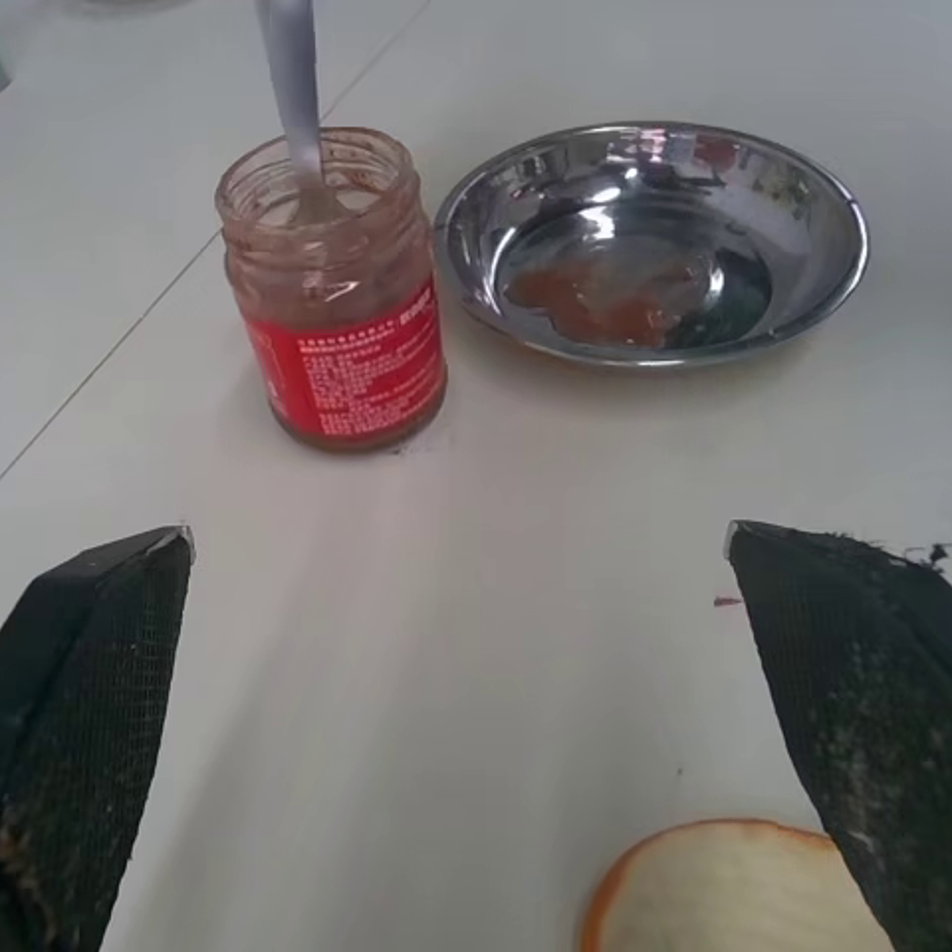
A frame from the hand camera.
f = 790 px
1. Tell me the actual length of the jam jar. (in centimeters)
I make the jam jar about 7.9 centimetres.
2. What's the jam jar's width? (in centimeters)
Roughly 5.3 centimetres.
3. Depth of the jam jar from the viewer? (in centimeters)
Approximately 19.4 centimetres.
